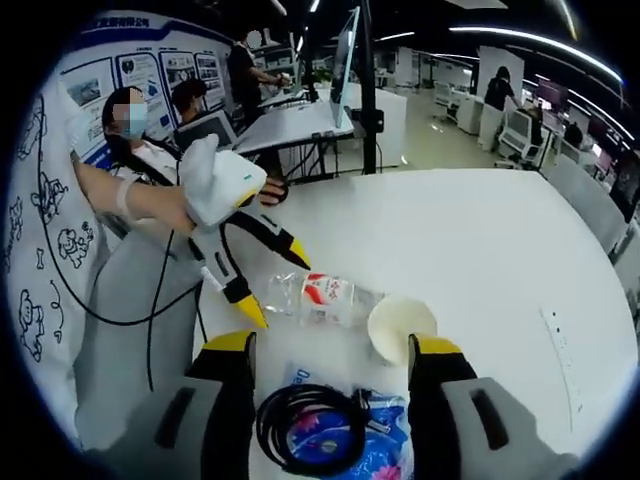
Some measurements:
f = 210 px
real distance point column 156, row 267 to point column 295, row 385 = 10.8 inches
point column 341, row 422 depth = 6.2 inches
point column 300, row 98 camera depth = 40.5 inches
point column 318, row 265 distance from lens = 12.9 inches
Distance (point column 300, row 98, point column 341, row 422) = 54.0 inches
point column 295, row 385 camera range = 7.3 inches
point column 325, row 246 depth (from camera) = 14.0 inches
